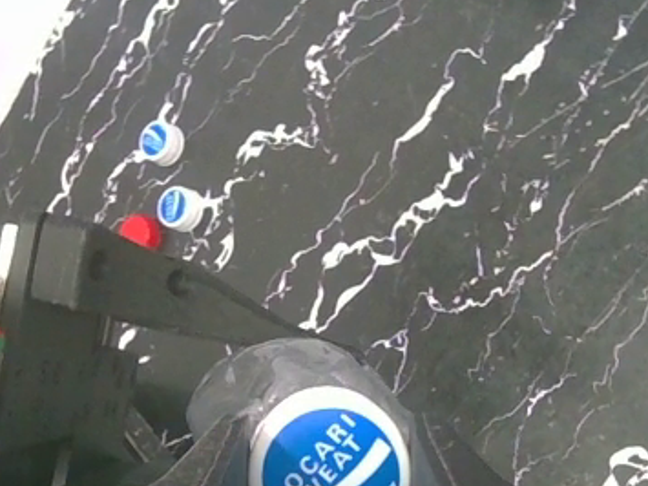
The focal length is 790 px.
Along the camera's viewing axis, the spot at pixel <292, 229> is 21.0 in out.
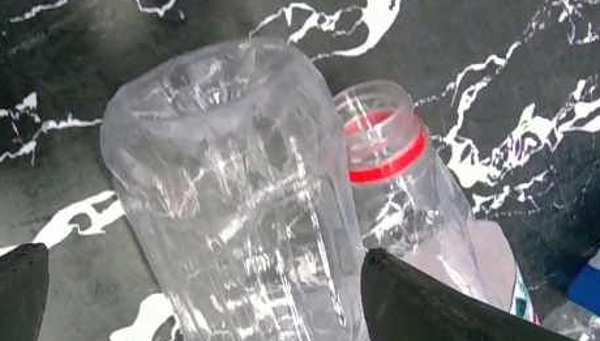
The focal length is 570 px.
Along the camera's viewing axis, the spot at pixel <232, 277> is 6.0 in out.
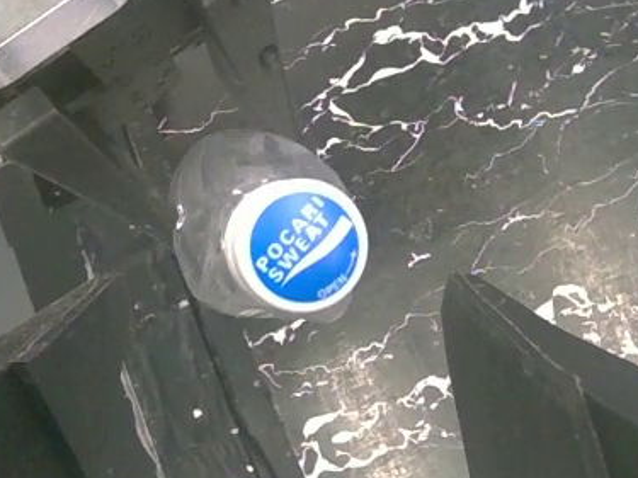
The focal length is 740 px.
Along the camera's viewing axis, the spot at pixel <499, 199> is 19.2 in out.
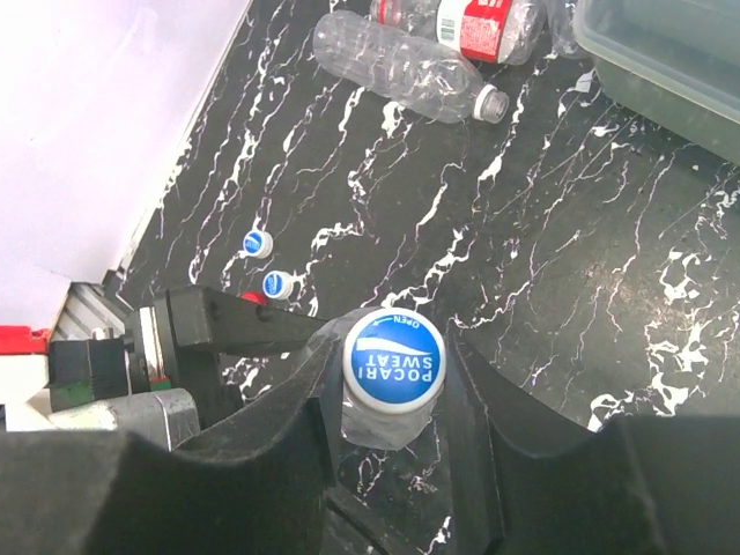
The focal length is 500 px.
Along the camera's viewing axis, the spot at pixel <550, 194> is 17.4 in out.
